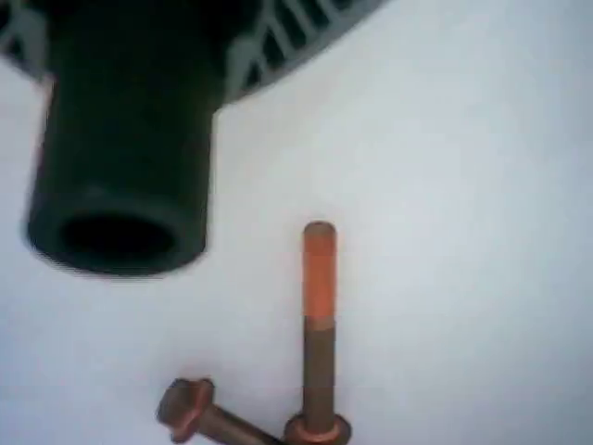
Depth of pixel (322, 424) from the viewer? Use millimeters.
It's 204 mm away.
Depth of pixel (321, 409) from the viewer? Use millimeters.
It's 204 mm away.
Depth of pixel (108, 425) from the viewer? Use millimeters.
It's 211 mm away.
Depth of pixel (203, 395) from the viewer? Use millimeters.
It's 202 mm away.
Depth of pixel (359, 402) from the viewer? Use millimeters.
It's 222 mm away.
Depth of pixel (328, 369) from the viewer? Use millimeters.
It's 204 mm away.
